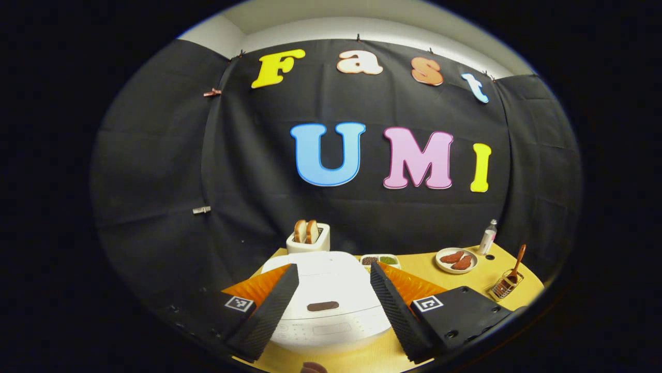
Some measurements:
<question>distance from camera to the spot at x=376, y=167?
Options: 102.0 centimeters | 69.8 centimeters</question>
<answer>69.8 centimeters</answer>
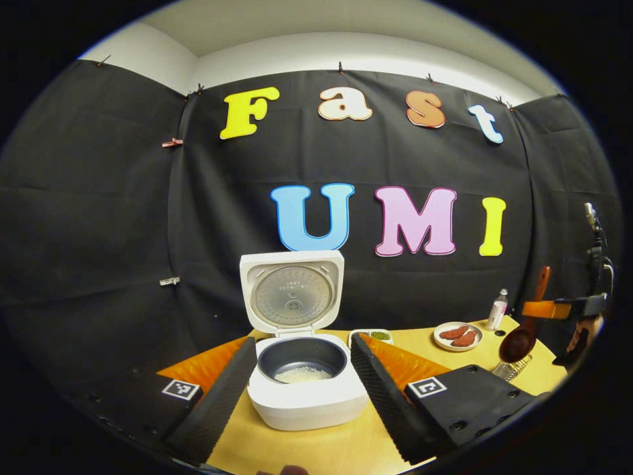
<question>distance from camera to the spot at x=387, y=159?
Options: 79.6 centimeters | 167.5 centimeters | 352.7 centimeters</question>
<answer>79.6 centimeters</answer>
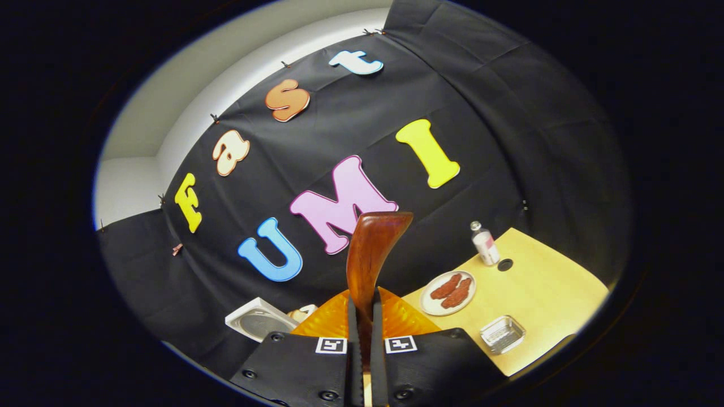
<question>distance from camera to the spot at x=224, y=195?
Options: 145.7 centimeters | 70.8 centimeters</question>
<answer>70.8 centimeters</answer>
